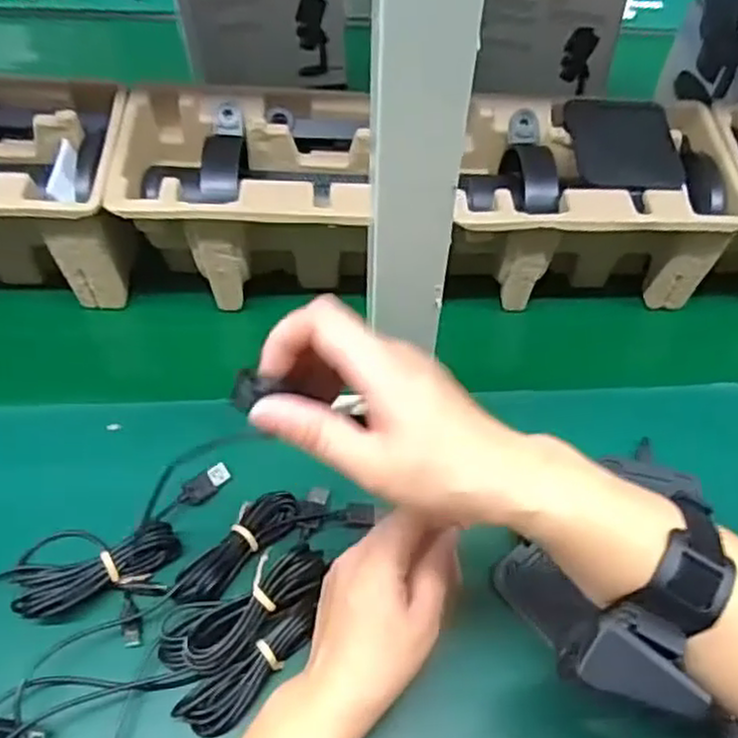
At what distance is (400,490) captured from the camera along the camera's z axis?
29.8 centimetres

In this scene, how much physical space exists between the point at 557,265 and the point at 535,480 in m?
0.351

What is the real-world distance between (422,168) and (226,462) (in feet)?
0.815

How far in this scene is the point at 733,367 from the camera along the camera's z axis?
2.036 ft

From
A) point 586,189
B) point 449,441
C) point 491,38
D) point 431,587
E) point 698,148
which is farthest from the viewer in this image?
point 491,38

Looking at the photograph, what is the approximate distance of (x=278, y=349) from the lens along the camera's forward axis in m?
0.316

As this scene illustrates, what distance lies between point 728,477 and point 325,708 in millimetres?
344

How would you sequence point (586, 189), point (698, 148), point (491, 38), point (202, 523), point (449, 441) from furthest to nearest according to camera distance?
point (491, 38) → point (698, 148) → point (586, 189) → point (202, 523) → point (449, 441)

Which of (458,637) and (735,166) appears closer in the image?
(458,637)

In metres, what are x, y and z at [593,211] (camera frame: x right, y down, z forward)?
(0.161, -0.111, 0.514)

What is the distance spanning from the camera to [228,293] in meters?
0.567

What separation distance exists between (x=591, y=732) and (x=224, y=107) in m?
0.502

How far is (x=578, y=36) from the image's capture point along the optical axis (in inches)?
27.51

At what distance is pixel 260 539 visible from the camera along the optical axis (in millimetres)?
450

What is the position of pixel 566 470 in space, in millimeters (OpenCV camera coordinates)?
(88, 45, 310)

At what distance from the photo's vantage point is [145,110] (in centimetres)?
57.5

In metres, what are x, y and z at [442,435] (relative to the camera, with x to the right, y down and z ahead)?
(0.031, 0.028, 0.294)

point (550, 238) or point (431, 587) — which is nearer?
point (431, 587)

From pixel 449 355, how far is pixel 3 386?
0.385 metres

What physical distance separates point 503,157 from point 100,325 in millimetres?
363

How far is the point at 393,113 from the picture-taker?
312mm

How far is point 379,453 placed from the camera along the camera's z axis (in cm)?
29.8

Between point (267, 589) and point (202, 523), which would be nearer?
point (267, 589)
